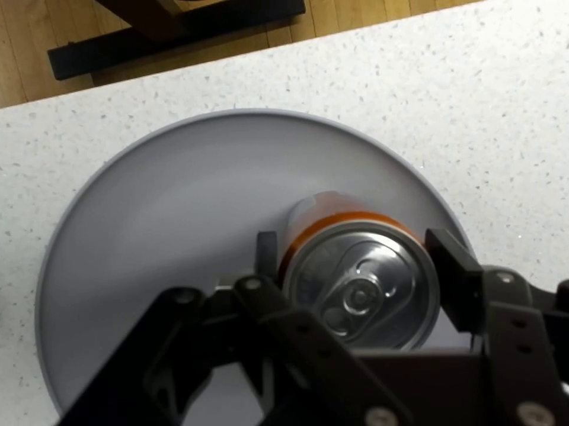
Who's farther from the camera here, the spot at (407, 146) or the spot at (184, 57)?
spot at (184, 57)
What is the distance between the plate near (174, 195) and the spot at (77, 364), measured point to point in millimetres? Just the number.
125
How far is the spot at (400, 37) away from the spot at (464, 362) in millimetres? Just the number.
199
Which one is farther, camera-wise: the spot at (353, 248) or the plate near (174, 195)?
plate near (174, 195)
For this image, determine the depth of the spot at (400, 37). Report lengths in millimetres. Just the number.
241
From where the camera is, is the spot at (464, 362) the more distant one compared to the spot at (172, 89)? Reply YES or NO.
NO
Compute the norm of the vector from the spot at (407, 146) to the spot at (184, 57). Report lengths in millimetres. Just the number.
954
